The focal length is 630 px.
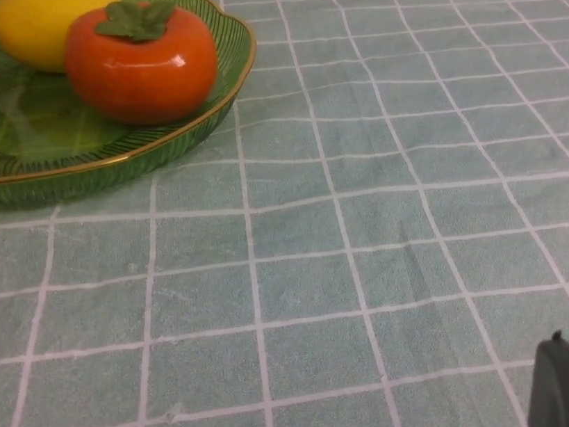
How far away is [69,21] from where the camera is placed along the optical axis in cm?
42.4

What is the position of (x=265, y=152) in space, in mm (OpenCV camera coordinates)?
(-11, -37, 384)

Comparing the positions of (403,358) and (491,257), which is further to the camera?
(491,257)

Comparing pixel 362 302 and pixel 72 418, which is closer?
pixel 72 418

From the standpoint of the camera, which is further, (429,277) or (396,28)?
(396,28)

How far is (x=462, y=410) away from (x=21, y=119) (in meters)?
0.330

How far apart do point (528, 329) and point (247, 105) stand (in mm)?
239

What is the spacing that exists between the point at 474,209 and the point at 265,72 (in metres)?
0.198

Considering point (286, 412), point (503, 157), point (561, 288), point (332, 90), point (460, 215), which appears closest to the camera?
point (286, 412)

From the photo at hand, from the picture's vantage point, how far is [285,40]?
49.6 cm

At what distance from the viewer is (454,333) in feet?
0.888

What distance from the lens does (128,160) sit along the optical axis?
1.091 ft

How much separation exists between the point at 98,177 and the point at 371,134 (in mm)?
163

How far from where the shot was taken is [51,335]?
0.934 feet

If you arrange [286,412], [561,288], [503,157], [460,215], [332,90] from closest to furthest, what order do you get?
[286,412] → [561,288] → [460,215] → [503,157] → [332,90]

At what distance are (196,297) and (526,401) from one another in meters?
0.151

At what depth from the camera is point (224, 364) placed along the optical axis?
26.7 centimetres

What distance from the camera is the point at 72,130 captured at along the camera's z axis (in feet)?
1.349

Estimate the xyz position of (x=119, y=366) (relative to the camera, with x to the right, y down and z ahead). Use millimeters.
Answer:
(-69, 64, 270)

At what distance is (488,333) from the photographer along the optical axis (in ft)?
0.884

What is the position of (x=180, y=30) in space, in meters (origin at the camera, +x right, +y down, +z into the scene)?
(-0.060, -0.106, 0.377)

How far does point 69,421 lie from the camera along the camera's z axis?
251 millimetres

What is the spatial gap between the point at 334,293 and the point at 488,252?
82 mm
